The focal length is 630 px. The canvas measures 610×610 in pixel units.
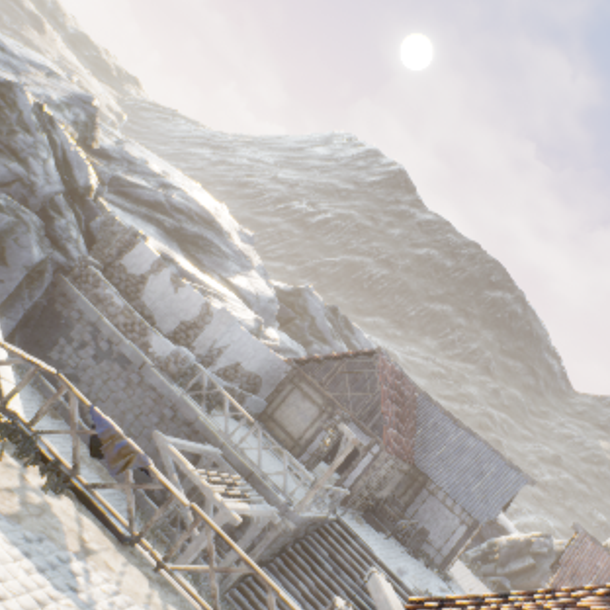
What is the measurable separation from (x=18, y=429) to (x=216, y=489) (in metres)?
6.96

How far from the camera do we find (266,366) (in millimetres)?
27753

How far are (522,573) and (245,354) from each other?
22158mm

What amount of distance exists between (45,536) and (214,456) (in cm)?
1118

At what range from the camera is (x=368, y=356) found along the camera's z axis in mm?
27046

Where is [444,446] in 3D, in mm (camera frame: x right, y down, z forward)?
(7112, 7120, 30463)

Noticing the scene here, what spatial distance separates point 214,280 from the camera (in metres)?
37.2

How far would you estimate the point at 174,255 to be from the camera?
34.3m

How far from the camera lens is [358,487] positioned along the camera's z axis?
25.6 m

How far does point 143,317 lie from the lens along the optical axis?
86.1ft

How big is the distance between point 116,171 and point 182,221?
4.46 meters

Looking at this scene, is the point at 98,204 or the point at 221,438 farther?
the point at 98,204

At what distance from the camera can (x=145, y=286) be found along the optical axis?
26.7m

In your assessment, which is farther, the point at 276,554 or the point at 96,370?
the point at 96,370

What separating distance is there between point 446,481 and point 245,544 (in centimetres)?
1268

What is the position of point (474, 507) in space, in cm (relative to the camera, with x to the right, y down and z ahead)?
(792, 939, 2796)

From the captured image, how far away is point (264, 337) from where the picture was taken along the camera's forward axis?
130 feet

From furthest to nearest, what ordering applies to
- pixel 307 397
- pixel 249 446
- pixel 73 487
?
1. pixel 307 397
2. pixel 249 446
3. pixel 73 487

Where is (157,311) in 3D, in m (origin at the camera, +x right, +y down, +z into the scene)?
(-5.59, 0.31, 26.12)

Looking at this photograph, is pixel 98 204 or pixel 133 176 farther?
pixel 133 176

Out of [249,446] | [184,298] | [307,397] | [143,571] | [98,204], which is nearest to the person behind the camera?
[143,571]

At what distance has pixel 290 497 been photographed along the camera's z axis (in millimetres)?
20332

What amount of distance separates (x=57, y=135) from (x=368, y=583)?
25.3m
